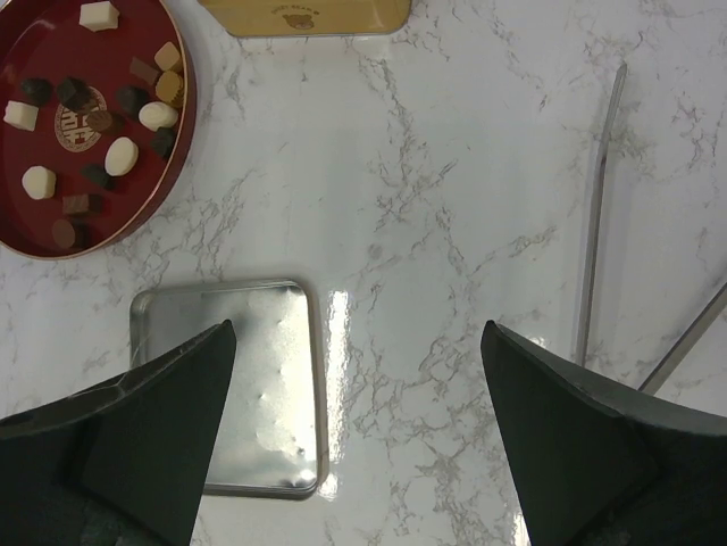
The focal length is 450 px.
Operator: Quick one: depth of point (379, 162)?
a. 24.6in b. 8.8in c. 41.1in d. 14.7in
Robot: d.
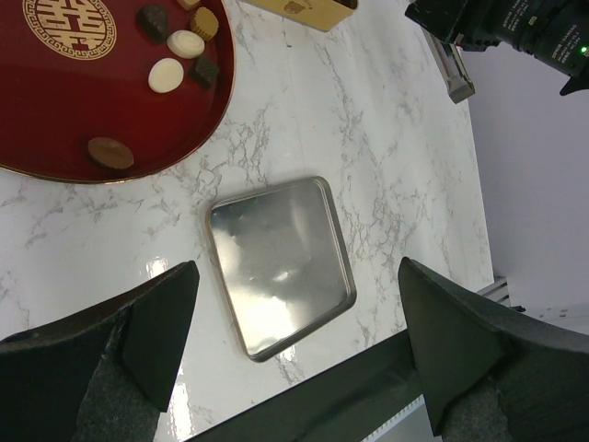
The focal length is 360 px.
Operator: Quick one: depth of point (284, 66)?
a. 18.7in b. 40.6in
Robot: a.
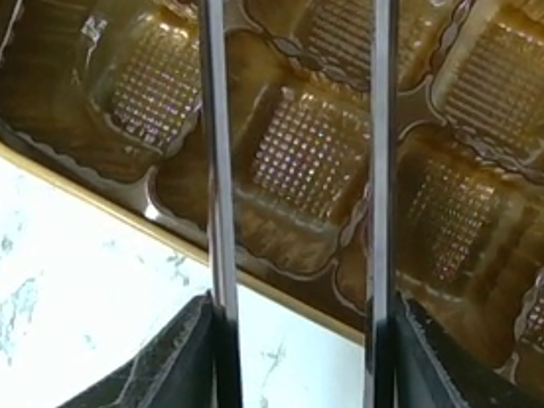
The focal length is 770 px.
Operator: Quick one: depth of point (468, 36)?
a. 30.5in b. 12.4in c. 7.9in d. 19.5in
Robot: c.
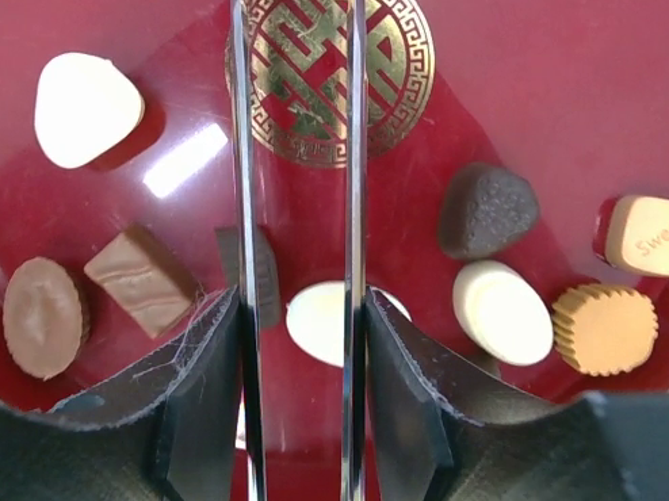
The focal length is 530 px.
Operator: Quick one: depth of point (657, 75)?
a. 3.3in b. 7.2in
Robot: b.
